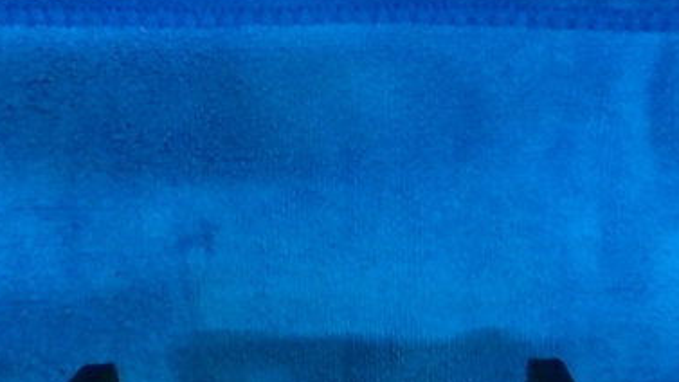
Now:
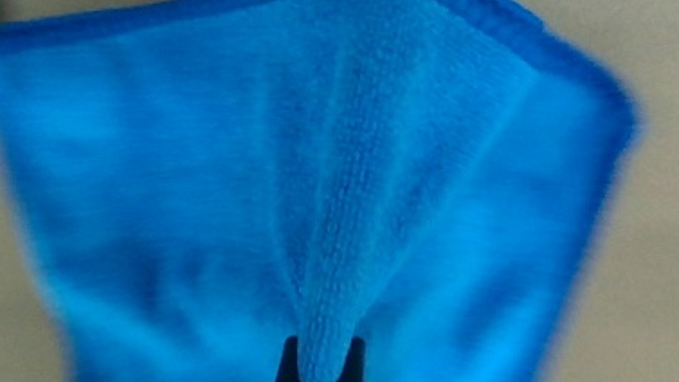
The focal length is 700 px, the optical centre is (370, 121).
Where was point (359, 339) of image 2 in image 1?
on the gripper
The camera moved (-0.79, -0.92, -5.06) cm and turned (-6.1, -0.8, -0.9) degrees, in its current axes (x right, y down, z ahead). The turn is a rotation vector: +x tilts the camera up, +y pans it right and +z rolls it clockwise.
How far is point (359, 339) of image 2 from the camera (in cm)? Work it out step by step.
Match in image 1: it moves with the camera, so can't triangulate
Estimated depth: about 15.5 cm
